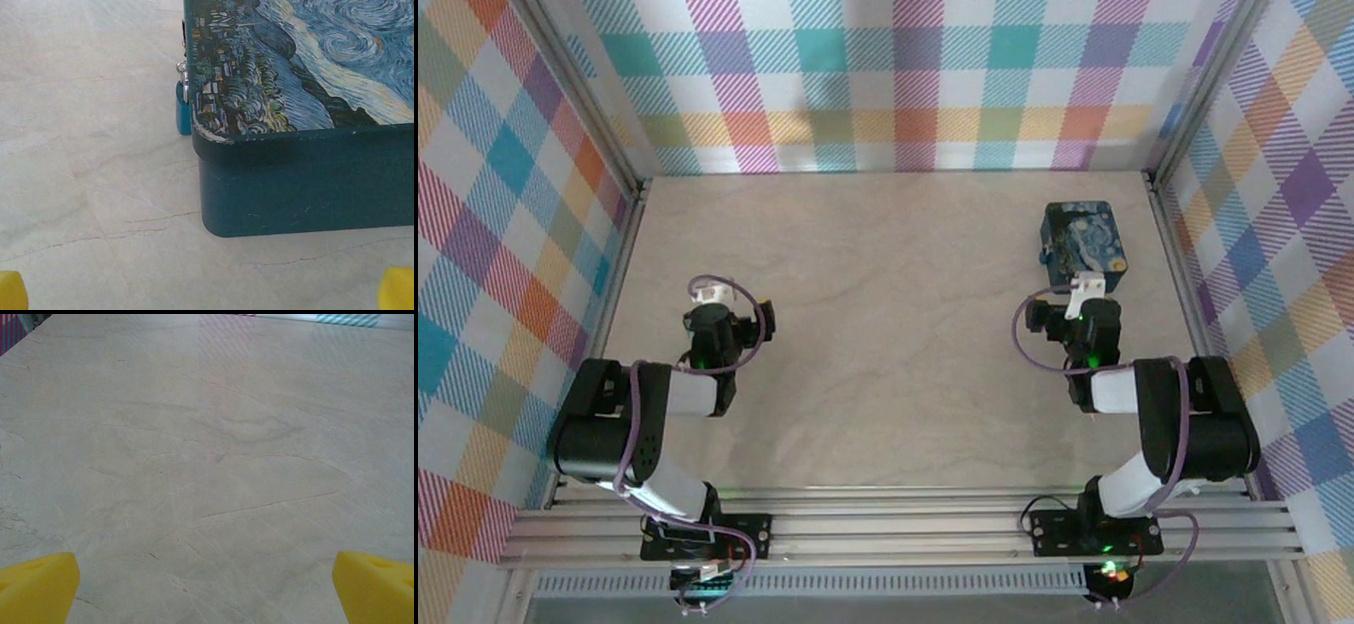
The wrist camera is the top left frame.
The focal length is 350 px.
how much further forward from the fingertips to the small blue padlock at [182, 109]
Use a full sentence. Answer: The axial distance from the jaws to the small blue padlock at [182, 109] is 13.8 centimeters.
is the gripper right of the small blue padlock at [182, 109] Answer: Yes.
